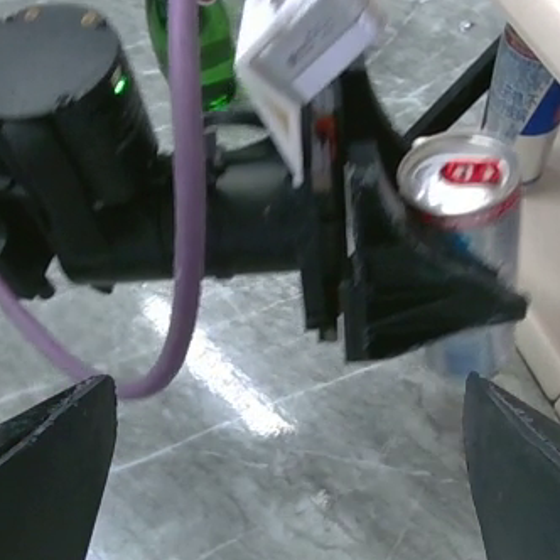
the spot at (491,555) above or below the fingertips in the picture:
below
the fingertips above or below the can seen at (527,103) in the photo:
below
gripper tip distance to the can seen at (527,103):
0.342m
